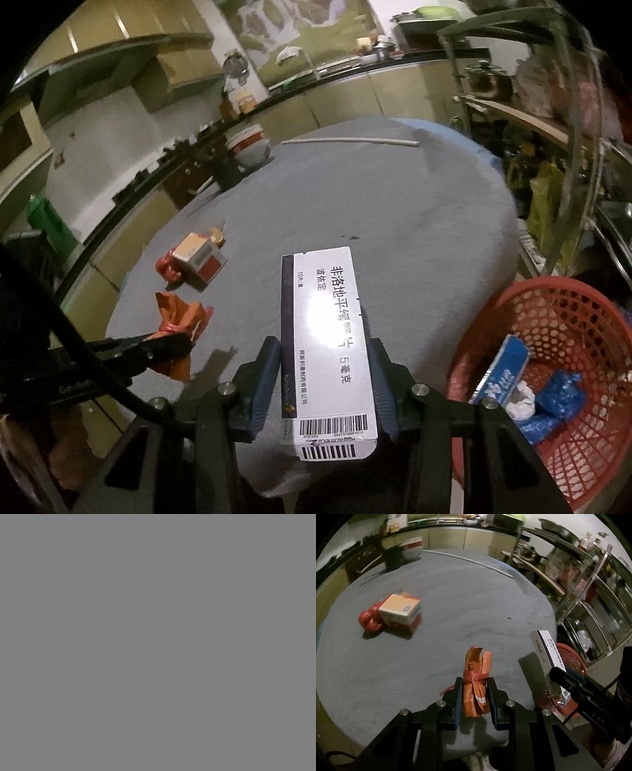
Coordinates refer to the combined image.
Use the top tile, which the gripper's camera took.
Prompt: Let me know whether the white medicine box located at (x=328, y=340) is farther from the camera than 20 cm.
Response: no

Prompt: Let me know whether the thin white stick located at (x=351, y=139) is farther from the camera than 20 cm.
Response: yes

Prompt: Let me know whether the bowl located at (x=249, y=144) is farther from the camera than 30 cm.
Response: yes

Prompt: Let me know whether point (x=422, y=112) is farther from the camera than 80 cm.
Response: yes

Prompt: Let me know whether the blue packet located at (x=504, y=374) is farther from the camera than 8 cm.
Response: yes

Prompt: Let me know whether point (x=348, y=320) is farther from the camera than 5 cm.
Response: yes

